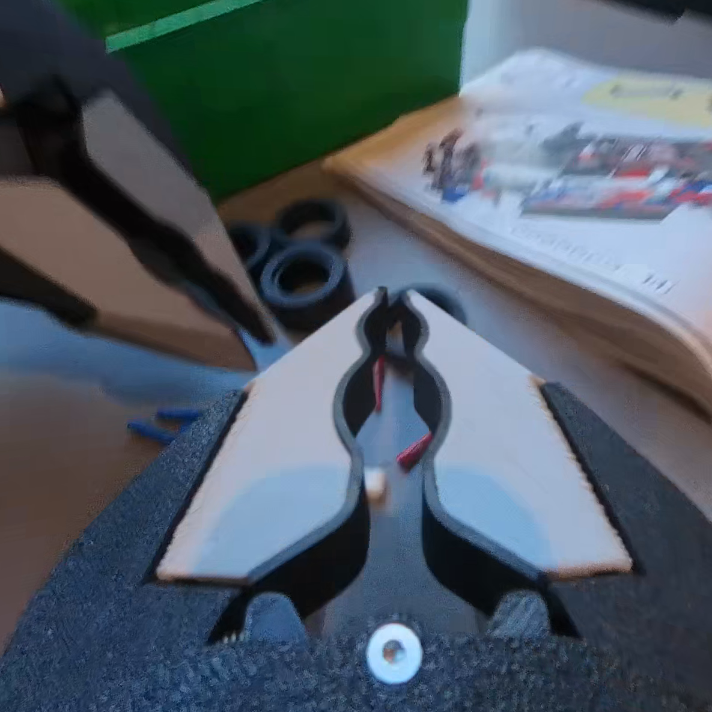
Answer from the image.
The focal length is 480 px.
true distance pixel (134, 286) to pixel (449, 66): 27.2 centimeters
pixel (449, 66) camera distance: 31.8 centimeters
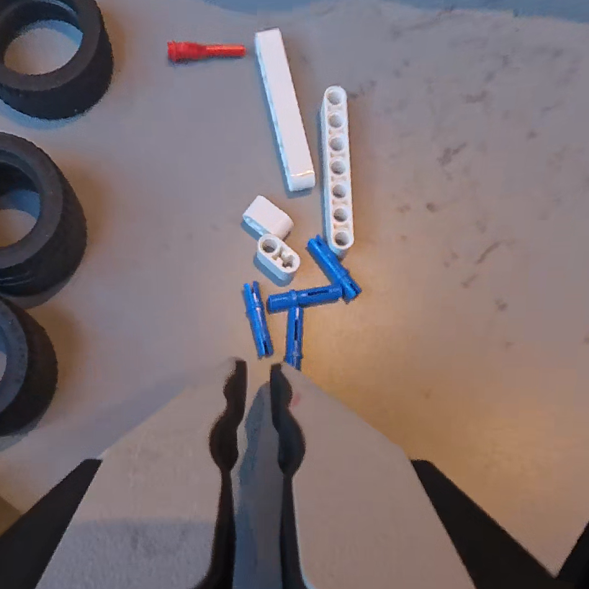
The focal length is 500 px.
true distance pixel (152, 105) to pixel (555, 475): 18.4 centimeters
pixel (357, 437) camera distance: 9.8 centimeters
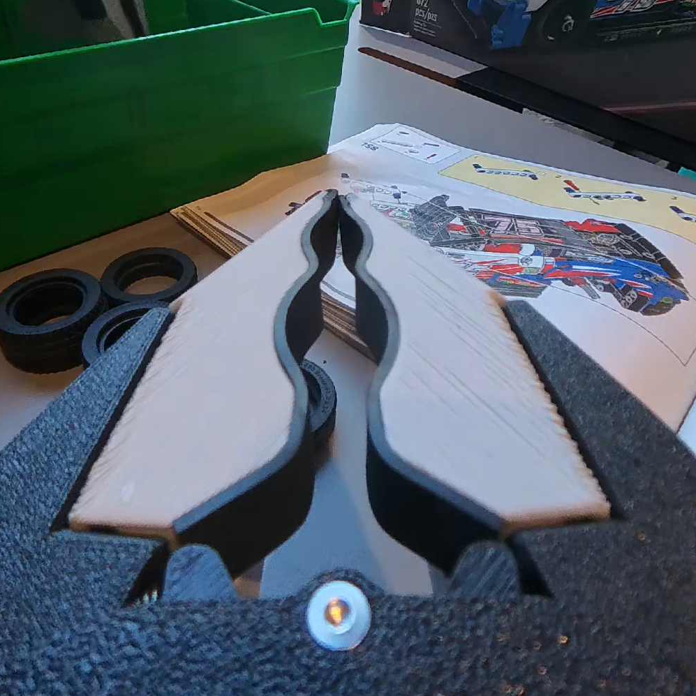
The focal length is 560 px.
true distance pixel (91, 77) to pixel (442, 84): 34.4 centimeters
pixel (270, 43) camera distance: 28.4 centimeters
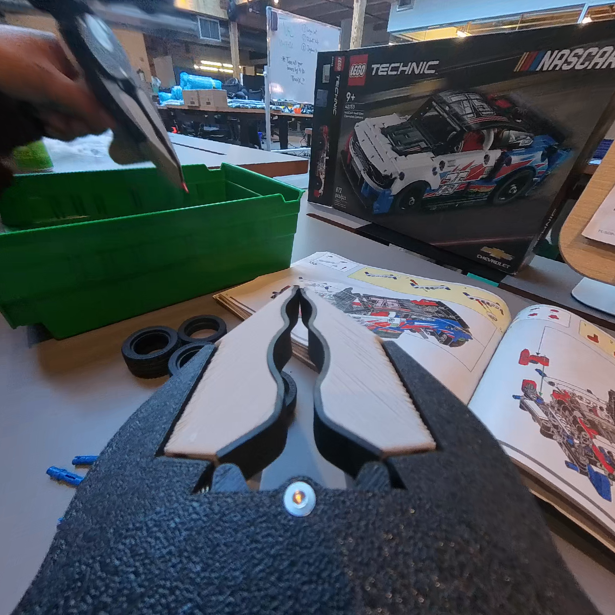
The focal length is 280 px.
true distance pixel (211, 92) to pixel (124, 378): 327.3 centimeters
pixel (206, 476) camera distance: 5.7 centimeters
